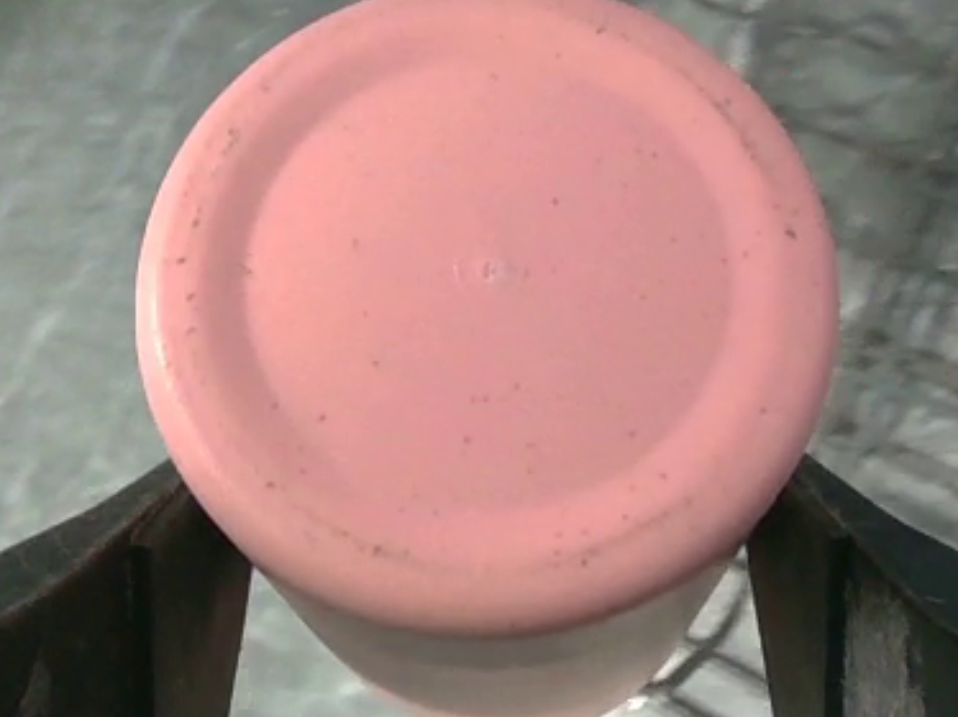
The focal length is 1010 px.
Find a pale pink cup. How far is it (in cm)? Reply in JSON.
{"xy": [487, 277], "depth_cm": 9.6}
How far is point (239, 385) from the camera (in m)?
0.093
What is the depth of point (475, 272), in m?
0.096
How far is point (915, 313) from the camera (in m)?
0.308
